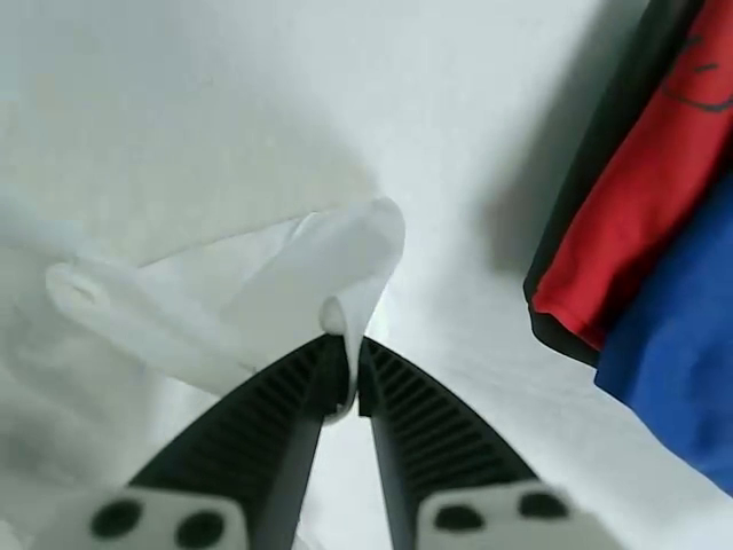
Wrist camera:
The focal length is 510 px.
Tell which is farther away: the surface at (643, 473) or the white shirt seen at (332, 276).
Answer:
The surface at (643, 473).
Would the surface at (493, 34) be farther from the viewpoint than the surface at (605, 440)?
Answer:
No.
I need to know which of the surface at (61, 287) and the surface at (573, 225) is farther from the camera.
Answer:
The surface at (61, 287).
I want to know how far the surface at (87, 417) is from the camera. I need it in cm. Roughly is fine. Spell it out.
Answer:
Twenty-three centimetres.
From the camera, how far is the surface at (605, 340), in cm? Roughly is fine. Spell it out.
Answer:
Eighteen centimetres.
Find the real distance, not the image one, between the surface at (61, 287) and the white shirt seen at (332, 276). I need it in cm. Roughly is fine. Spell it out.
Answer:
Twelve centimetres.
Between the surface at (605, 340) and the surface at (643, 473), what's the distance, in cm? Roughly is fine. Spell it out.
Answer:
Eleven centimetres.
